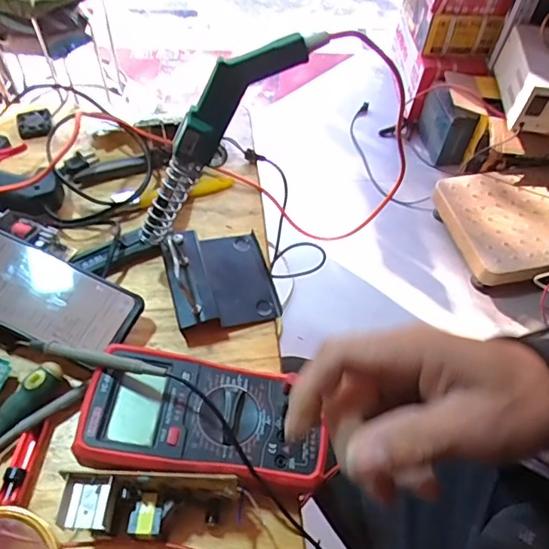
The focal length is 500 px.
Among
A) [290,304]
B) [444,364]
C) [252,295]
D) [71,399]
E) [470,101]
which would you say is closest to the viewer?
[444,364]

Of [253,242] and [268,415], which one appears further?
[253,242]

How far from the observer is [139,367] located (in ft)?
1.189

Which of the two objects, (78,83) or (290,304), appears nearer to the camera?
(290,304)

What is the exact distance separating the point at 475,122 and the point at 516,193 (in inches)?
8.44

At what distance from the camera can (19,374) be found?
0.430 metres

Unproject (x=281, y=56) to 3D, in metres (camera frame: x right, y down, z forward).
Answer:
(0.005, -0.162, 0.370)

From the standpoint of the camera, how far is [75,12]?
1.099 m

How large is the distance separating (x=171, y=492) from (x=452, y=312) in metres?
0.948

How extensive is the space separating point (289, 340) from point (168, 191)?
0.706 m

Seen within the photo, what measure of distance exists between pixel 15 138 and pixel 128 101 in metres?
0.954

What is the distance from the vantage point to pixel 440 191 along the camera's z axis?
1253mm

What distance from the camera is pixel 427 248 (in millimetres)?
1257

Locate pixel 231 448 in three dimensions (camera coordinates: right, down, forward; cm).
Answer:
(-3.1, 12.7, 36.3)

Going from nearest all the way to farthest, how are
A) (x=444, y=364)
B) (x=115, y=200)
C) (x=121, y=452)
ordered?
1. (x=444, y=364)
2. (x=121, y=452)
3. (x=115, y=200)

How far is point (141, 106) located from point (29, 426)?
1270 millimetres

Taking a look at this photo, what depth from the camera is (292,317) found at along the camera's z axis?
3.602 ft

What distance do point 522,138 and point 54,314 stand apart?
1.215m

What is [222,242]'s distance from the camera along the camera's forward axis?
0.526 metres

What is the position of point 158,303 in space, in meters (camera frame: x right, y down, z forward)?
(-0.111, 0.028, 0.479)

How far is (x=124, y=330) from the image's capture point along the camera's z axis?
44.1 centimetres

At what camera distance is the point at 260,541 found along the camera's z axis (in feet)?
1.207

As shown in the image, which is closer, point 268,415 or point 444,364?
point 444,364
